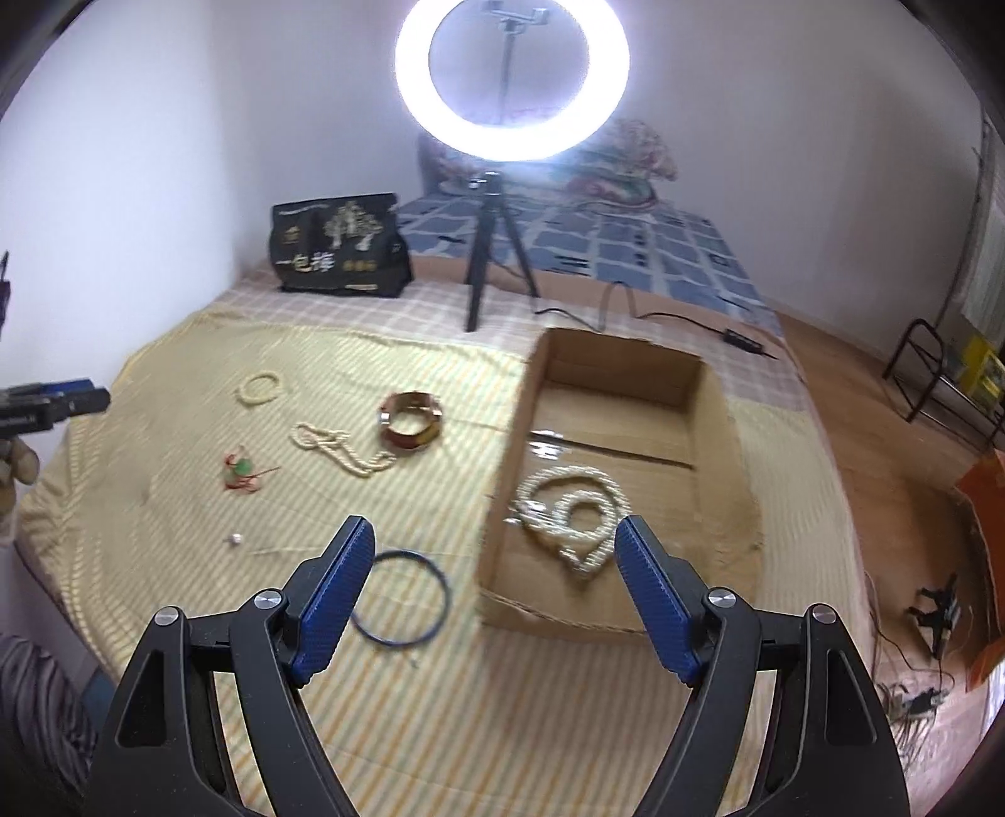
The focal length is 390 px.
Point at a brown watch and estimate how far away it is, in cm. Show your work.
Position in the image: (413, 401)
Endpoints: (378, 421), (442, 421)
Span in the image = 442 - 378 = 64 px
Physical span ≈ 5.7 cm
Depth = focal length · physical span / span in the image = 390 · 5.7 / 64 = 34.7 cm
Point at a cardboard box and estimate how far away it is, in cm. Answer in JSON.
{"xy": [640, 412], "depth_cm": 35.8}
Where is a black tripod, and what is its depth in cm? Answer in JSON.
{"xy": [494, 202], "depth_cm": 42.4}
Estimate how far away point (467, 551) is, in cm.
26.0
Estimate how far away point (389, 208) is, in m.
0.46
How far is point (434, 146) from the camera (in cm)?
98.0
